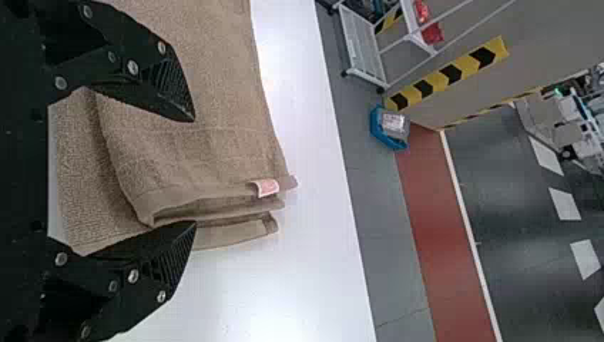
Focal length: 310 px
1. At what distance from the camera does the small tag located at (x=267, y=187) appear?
The range from the camera to the small tag located at (x=267, y=187) is 0.31 metres.
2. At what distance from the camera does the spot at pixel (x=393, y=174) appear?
The range from the camera to the spot at pixel (x=393, y=174) is 2.05 metres.
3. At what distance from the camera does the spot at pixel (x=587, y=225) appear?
The range from the camera to the spot at pixel (x=587, y=225) is 6.48 metres.
